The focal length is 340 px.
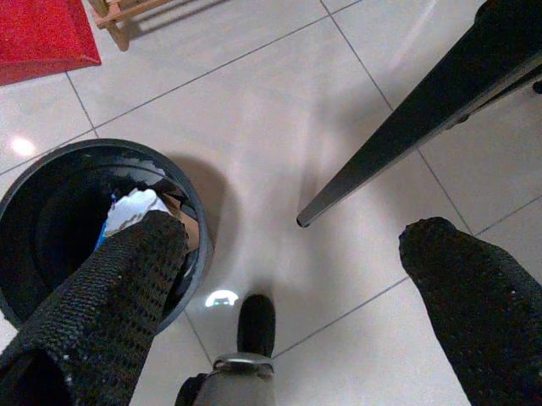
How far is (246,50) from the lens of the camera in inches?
27.81

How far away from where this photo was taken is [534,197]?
0.69m

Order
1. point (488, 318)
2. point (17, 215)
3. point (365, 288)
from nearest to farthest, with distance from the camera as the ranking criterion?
point (488, 318) → point (17, 215) → point (365, 288)

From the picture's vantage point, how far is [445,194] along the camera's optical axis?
26.73 inches

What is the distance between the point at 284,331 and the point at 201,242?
0.28m

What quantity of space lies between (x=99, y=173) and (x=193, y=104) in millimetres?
245

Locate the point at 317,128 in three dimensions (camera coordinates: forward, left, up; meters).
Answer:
(0.681, -0.092, 0.139)

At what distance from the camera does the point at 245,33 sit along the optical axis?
71.3cm

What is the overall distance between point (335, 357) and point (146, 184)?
452 millimetres

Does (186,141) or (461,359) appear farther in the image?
(186,141)

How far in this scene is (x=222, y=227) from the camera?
0.65m

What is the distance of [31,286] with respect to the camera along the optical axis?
1.460 feet

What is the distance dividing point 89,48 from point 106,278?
2.515ft

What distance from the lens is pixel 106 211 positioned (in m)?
0.57

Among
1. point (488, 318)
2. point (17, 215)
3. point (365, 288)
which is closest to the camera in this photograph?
point (488, 318)

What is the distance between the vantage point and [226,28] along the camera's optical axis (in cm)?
71.2

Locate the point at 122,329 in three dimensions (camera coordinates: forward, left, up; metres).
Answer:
(0.066, 0.028, -0.025)

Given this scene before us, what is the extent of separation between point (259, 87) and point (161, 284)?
661 mm

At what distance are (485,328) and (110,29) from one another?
776 millimetres

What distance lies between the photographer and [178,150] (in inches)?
26.39

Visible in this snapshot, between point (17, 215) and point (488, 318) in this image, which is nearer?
point (488, 318)

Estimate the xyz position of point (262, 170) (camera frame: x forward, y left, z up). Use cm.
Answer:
(67.8, 1.5, 5.6)

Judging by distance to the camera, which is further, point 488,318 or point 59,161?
point 59,161
